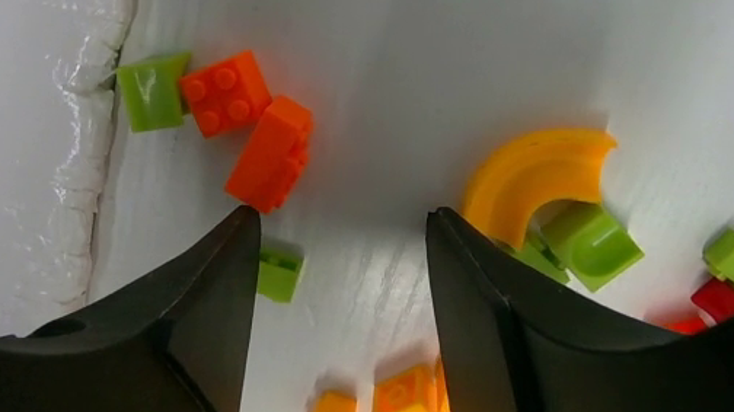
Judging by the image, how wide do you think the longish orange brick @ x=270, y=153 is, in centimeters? Approximately 1.6 cm
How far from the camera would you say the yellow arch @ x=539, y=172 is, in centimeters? Approximately 13.9 cm
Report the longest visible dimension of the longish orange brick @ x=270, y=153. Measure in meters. Approximately 0.027 m
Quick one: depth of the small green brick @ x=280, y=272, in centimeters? Approximately 15.4 cm
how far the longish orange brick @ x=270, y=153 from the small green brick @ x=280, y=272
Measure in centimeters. Approximately 3.7 cm
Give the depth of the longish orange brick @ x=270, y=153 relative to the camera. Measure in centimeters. Approximately 13.5 cm
